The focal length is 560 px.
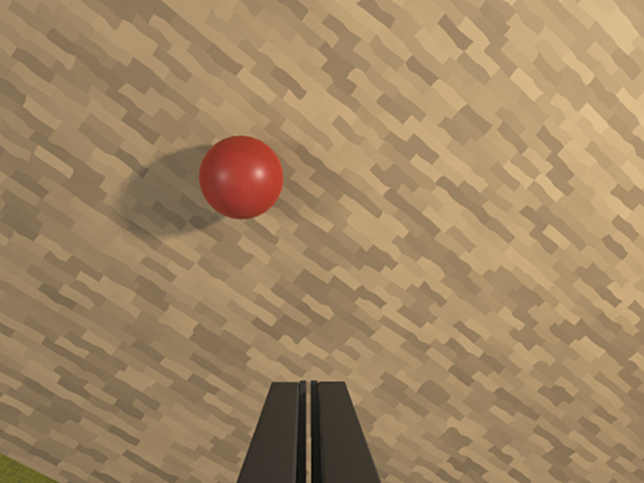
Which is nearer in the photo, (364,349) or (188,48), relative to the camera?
(188,48)

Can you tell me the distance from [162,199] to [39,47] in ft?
0.414

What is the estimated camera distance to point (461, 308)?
1.524 feet

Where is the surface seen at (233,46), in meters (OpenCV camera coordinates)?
(-0.059, -0.131, 0.379)

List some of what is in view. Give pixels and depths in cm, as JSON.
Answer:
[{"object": "ball", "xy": [240, 177], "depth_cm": 35.4}]

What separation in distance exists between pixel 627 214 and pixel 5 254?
480 mm

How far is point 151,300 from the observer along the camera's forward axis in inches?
17.30

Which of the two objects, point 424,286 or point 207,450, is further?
point 207,450

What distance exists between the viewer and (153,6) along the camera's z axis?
1.201ft

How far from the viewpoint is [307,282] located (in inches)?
17.51

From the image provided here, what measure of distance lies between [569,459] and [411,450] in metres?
0.155

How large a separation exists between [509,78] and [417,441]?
32.0cm

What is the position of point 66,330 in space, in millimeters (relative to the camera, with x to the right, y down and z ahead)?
(-201, 70, 443)

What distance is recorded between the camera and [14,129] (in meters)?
0.386

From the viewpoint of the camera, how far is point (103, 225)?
1.362ft

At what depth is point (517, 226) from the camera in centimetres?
44.3

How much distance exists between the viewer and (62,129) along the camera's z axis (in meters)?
0.389

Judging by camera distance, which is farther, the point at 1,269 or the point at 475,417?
the point at 475,417
